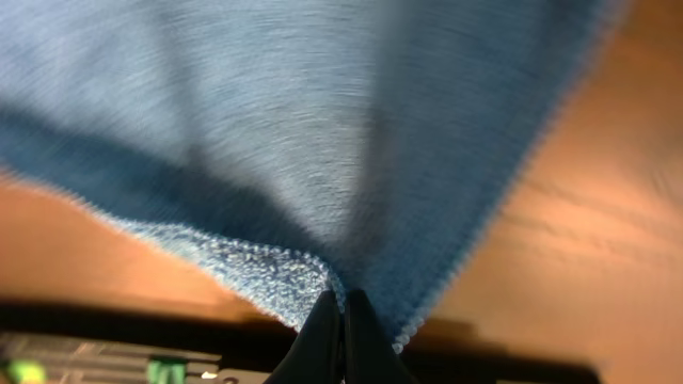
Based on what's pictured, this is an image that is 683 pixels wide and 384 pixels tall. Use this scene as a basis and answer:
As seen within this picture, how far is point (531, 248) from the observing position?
191mm

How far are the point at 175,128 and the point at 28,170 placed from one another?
0.209ft

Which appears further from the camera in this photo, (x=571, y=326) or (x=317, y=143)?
(x=571, y=326)

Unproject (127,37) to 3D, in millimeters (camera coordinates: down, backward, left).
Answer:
(-54, -121, 74)

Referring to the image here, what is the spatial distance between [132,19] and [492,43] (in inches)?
4.97

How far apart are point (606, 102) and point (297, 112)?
12.6 cm

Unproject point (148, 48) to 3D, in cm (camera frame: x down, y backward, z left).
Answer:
(-5.1, -12.4, 6.8)

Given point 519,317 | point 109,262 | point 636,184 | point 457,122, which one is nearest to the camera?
point 457,122

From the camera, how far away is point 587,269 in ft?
0.67

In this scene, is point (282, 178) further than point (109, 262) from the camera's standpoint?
No

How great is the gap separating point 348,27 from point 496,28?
2.10 inches

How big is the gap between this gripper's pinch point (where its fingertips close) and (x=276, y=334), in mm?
154

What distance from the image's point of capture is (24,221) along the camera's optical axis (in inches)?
6.56

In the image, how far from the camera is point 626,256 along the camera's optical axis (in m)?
0.20

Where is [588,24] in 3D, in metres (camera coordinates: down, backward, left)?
(-0.058, -0.119, -0.087)

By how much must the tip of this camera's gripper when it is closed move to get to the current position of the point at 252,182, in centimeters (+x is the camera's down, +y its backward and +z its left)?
(-3.8, -6.1, 3.8)

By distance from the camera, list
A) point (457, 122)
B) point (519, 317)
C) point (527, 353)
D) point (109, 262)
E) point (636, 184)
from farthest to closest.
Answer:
1. point (527, 353)
2. point (519, 317)
3. point (109, 262)
4. point (636, 184)
5. point (457, 122)

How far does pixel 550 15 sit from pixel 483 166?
64 mm

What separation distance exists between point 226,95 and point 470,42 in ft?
0.31

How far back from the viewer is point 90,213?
0.542ft

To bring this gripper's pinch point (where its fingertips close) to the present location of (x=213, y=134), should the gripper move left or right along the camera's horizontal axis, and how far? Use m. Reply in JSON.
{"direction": "left", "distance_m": 0.052}

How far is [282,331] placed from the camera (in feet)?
0.74

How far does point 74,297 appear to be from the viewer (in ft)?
0.67

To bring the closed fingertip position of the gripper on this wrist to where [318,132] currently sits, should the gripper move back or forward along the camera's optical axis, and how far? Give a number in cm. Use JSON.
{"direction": "forward", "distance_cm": 5.1}

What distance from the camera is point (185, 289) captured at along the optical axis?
20.1 centimetres

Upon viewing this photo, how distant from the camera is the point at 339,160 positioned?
5.99 inches

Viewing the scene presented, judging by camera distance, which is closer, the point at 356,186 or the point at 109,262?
the point at 356,186
